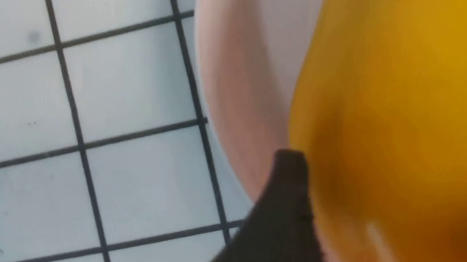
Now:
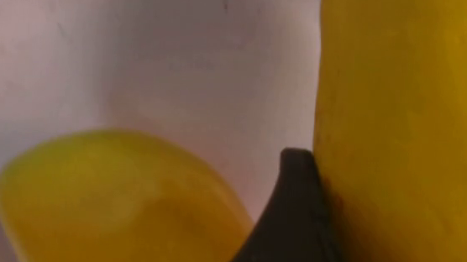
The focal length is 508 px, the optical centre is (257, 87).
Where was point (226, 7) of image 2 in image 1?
out of view
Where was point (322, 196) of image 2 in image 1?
on the gripper
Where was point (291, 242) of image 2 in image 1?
on the gripper
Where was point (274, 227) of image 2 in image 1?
on the gripper
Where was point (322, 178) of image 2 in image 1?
on the gripper
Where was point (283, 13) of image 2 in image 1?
out of view
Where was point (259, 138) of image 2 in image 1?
out of view
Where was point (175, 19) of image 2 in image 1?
out of view
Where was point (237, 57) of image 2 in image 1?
out of view
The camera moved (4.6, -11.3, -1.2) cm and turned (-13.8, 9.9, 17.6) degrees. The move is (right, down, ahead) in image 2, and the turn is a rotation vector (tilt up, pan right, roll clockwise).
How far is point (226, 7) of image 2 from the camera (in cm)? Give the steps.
In image 1: out of view, so can't triangulate
Depth ≈ 16.7 cm
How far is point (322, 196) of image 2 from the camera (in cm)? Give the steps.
In image 1: it moves with the camera, so can't triangulate
Depth ≈ 9.0 cm
